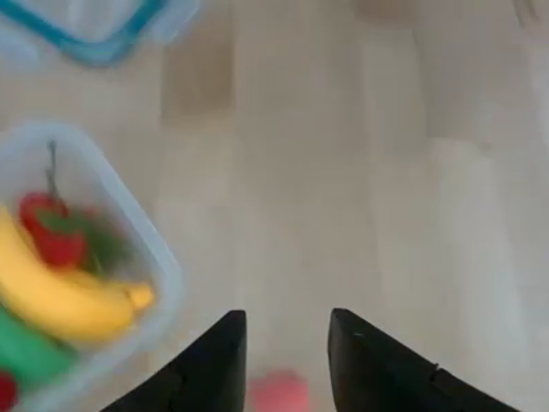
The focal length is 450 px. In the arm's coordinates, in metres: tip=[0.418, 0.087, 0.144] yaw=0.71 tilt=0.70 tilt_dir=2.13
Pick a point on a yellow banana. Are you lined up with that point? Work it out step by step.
Yellow banana: at (59, 290)
Where the gripper would land if lowered straight down: (234, 374)
Offset right in the image ≈ -0.088 m
Offset up in the image ≈ 0.036 m
Image right, in the arm's axes = (cos(yaw), sin(yaw)) = (cos(0.71), sin(0.71)) = (0.758, 0.652)
Image up, in the arm's axes = (-sin(yaw), cos(yaw)) = (-0.652, 0.758)
Move = offset right × image right + offset up × image up = -0.088 × (0.758, 0.652) + 0.036 × (-0.652, 0.758) = (-0.090, -0.030) m
Target = tip + move = (0.418, 0.087) + (-0.090, -0.030) = (0.328, 0.057) m
Distance to move = √((-0.090)² + (-0.030)²) = 0.095 m
Lined up (within 0.02 m)? 0.095 ≥ 0.02, so no
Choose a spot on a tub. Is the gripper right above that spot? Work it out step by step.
Tub: at (155, 261)
Where the gripper would land if lowered straight down: (234, 374)
Offset right in the image ≈ -0.047 m
Offset up in the image ≈ 0.062 m
Image right, in the arm's axes = (cos(yaw), sin(yaw)) = (cos(0.71), sin(0.71)) = (0.758, 0.652)
Image up, in the arm's axes = (-sin(yaw), cos(yaw)) = (-0.652, 0.758)
Move = offset right × image right + offset up × image up = -0.047 × (0.758, 0.652) + 0.062 × (-0.652, 0.758) = (-0.076, 0.016) m
Target = tip + move = (0.418, 0.087) + (-0.076, 0.016) = (0.342, 0.103) m
Distance to move = √((-0.076)² + 0.016²) = 0.078 m
Lined up (within 0.02 m)? 0.078 ≥ 0.02, so no
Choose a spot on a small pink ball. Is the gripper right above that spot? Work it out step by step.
Small pink ball: at (282, 403)
Where the gripper would land if lowered straight down: (234, 374)
Offset right in the image ≈ 0.023 m
Offset up in the image ≈ -0.016 m
Image right, in the arm's axes = (cos(yaw), sin(yaw)) = (cos(0.71), sin(0.71)) = (0.758, 0.652)
Image up, in the arm's axes = (-sin(yaw), cos(yaw)) = (-0.652, 0.758)
Move = offset right × image right + offset up × image up = 0.023 × (0.758, 0.652) + (-0.016) × (-0.652, 0.758) = (0.028, 0.003) m
Target = tip + move = (0.418, 0.087) + (0.028, 0.003) = (0.446, 0.090) m
Distance to move = √(0.028² + 0.003²) = 0.028 m
Lined up (within 0.02 m)? 0.028 ≥ 0.02, so no
